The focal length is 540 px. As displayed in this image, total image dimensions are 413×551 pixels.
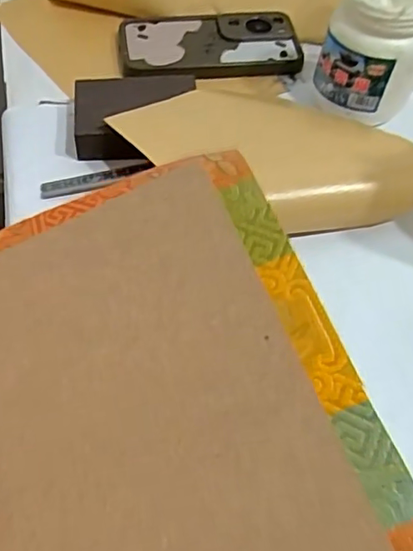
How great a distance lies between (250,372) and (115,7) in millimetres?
521

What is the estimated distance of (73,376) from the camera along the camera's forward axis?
0.155 m

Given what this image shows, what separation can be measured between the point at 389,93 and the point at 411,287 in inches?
6.29

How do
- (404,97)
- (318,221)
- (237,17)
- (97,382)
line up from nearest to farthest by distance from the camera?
(97,382), (318,221), (404,97), (237,17)

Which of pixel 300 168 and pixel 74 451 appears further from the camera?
pixel 300 168

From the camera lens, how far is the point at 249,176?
184mm

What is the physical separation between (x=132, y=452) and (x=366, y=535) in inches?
2.39

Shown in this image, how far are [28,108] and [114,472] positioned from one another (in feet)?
1.277

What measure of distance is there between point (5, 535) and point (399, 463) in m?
0.107

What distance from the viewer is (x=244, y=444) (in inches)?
5.43

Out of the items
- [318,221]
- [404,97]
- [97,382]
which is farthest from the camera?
[404,97]

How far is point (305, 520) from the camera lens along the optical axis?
0.129m

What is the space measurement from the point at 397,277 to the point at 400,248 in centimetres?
2.2

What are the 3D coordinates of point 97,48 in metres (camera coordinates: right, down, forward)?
(-0.107, -0.218, 0.525)

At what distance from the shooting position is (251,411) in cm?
14.1

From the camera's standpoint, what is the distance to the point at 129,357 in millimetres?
152

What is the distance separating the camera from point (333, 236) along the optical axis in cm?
39.5

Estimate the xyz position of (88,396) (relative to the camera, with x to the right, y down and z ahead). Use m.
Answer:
(-0.034, 0.035, 0.151)

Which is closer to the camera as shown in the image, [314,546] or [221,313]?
[314,546]

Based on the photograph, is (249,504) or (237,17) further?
(237,17)

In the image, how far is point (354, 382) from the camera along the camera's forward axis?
151mm

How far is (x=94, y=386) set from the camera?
0.152 meters

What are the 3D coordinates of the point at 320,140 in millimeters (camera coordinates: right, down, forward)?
(81, -95, 404)
